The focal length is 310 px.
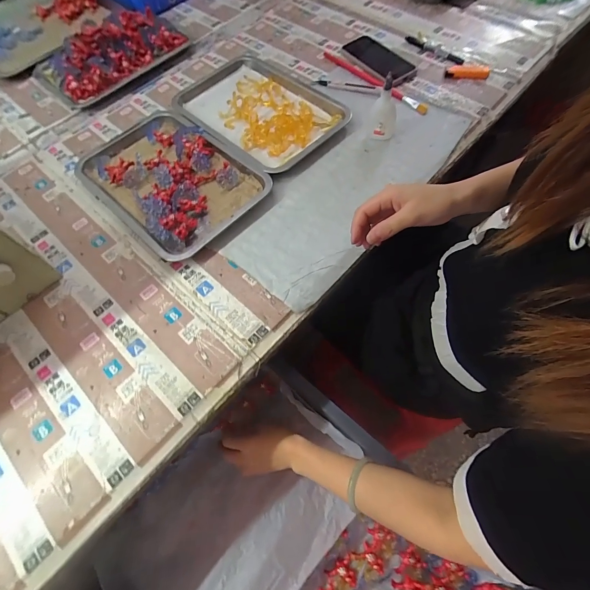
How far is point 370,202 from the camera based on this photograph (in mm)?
353

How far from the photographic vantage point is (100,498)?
327 millimetres

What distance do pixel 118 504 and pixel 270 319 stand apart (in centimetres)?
25.6

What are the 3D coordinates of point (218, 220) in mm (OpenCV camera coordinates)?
(-122, -119, 494)

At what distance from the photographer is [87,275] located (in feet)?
1.509

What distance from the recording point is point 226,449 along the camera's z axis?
0.470 m

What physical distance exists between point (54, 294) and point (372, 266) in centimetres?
48.4

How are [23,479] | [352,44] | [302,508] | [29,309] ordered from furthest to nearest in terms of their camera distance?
1. [352,44]
2. [302,508]
3. [29,309]
4. [23,479]

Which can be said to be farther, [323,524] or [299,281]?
[323,524]

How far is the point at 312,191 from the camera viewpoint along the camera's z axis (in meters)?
0.511

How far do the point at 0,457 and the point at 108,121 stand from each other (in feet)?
1.984

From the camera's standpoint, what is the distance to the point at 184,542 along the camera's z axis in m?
0.480

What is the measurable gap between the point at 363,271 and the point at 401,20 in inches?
25.32

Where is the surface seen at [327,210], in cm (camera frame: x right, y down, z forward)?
(5.1, -13.3, 48.8)

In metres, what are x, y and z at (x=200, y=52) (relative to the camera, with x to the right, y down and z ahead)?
(-0.218, -0.562, 0.717)

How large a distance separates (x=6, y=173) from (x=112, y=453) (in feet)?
1.869

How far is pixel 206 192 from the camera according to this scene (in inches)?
20.21

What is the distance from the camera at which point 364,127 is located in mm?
567

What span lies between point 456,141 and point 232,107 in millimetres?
422

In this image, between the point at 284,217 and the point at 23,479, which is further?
the point at 284,217

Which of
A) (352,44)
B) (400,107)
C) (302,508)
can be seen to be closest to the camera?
(302,508)

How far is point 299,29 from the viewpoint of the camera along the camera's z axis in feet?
2.389

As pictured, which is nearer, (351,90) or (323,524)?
(323,524)
